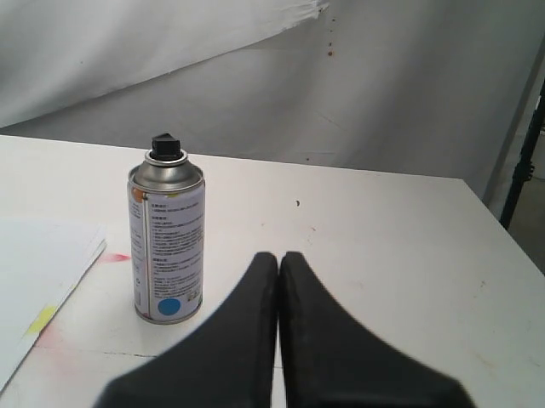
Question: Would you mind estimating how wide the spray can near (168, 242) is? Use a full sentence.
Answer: The span of the spray can near (168, 242) from edge to edge is 0.060 m.

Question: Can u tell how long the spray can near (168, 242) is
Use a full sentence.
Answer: The real-world length of the spray can near (168, 242) comes to approximately 0.166 m.

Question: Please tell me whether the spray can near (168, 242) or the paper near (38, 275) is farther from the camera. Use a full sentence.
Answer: Between the spray can near (168, 242) and the paper near (38, 275), the object deeper in the scene is the paper.

